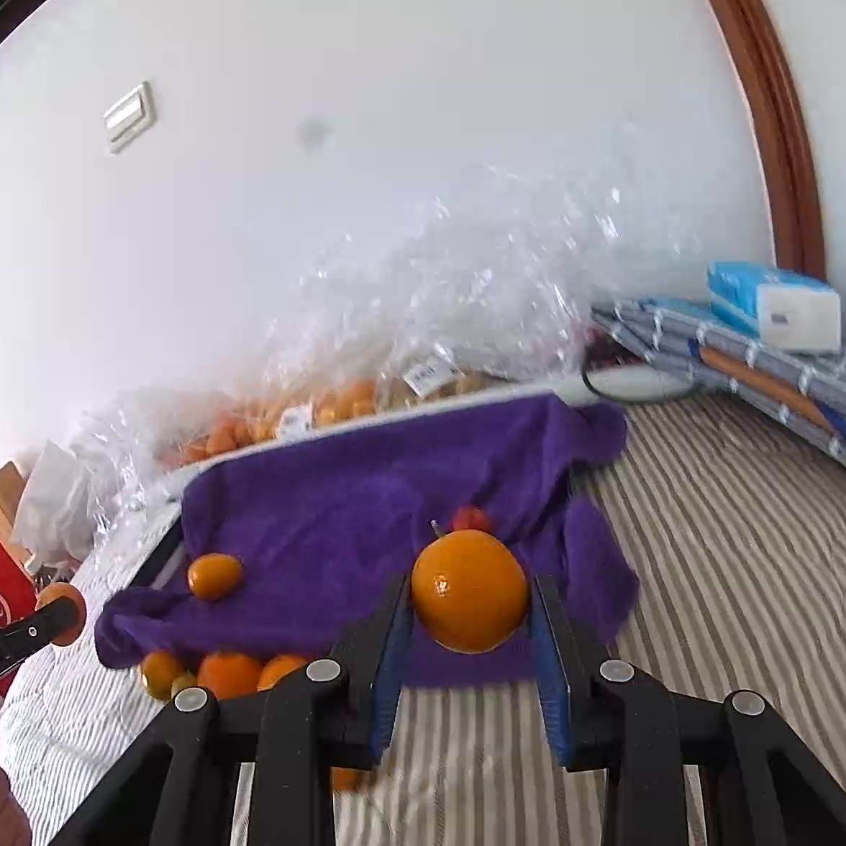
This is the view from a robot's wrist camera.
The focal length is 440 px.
- If a person carried the folded grey checked cloth at (821,393) to the mandarin, would they be moving it farther from the camera or closer to the camera?
- Closer.
- In camera terms, the target is the small orange at (215,573): what left/right, up/down and forward/back move should the tissue pack at (777,307) make to get there? [centimeters]
- Left by 42.3 cm, down by 20.3 cm, back by 1.3 cm.
- I need to know whether the mandarin is narrow enough for fingers that open to 5 cm. Is it? True or false?
- True.
- To reach the red fruit at (468,519), does the tissue pack need to go left or right, judging by the image?
- Left.
- Compared with the red fruit at (468,519), is the mandarin farther from the camera or closer to it?
- Closer.
- To end up at the folded grey checked cloth at (821,393), should the small orange at (215,573) be nudged left or right?
- Right.
- To end up at the mandarin, should the small orange at (215,573) be nudged left or right?
- Right.
- Relative to the photo, should the folded grey checked cloth at (821,393) be pushed down or up so it arrives at the mandarin?
- Down.
